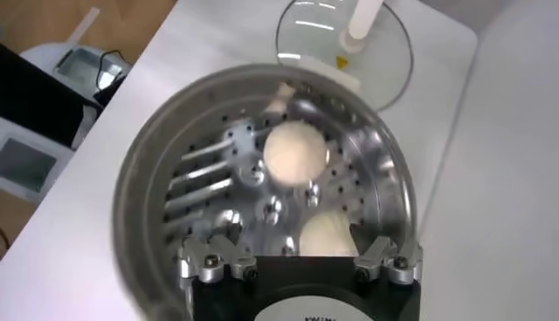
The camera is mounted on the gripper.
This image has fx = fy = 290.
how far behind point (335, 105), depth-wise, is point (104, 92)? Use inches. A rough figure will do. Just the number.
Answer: 24
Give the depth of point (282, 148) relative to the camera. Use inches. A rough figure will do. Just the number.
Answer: 13
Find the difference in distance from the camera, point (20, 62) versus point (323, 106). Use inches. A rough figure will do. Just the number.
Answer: 14
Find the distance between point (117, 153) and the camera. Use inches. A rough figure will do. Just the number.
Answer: 19
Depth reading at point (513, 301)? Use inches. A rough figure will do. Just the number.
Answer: 18
